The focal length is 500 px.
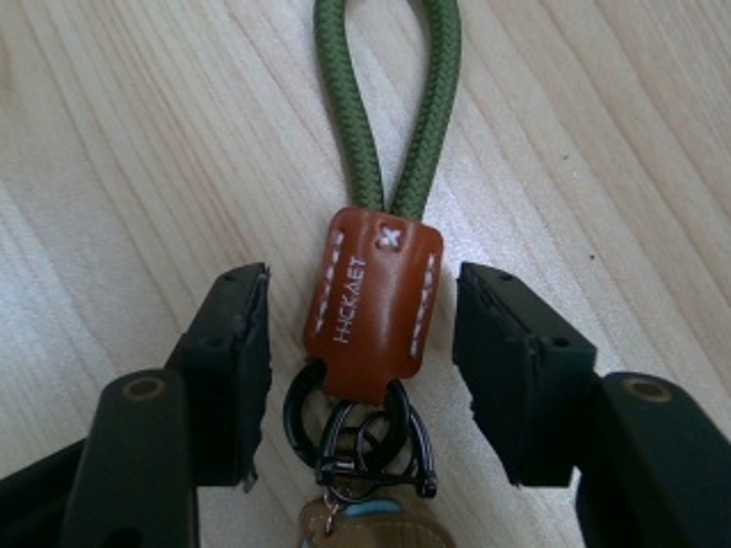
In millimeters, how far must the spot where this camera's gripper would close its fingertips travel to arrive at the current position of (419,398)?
26

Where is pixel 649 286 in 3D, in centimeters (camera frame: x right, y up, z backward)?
(6.6, -0.3, -12.1)

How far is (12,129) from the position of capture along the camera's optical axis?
10.8 cm

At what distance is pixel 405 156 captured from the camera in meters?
0.116

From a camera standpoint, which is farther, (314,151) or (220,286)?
(314,151)

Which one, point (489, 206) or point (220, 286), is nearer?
point (220, 286)

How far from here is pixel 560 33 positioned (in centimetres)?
12.1

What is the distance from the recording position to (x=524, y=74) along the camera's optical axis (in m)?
0.119

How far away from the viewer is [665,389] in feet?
0.224

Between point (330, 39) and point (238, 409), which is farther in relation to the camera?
point (330, 39)

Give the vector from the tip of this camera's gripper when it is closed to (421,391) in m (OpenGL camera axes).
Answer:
(0.014, -0.020, -0.002)

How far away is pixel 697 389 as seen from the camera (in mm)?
121

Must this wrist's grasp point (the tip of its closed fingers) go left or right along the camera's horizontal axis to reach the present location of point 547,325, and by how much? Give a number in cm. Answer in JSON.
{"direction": "right", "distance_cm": 2.8}

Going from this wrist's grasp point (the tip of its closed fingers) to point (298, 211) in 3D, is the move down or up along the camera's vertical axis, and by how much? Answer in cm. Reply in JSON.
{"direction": "up", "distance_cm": 2.1}

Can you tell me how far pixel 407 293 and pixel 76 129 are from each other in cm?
8.4

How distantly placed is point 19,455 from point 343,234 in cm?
8.9

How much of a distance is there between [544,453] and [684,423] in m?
0.019

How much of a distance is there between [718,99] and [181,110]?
4.95 inches

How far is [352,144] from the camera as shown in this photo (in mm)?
110

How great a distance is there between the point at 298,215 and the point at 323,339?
0.029 metres

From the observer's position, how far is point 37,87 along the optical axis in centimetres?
10.8

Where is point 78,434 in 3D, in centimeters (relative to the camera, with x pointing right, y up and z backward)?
(-6.5, -3.7, -10.7)

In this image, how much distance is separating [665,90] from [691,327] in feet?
0.183

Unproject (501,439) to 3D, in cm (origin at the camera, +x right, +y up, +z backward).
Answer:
(2.1, -2.6, -8.0)

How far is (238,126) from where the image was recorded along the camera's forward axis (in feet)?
0.370
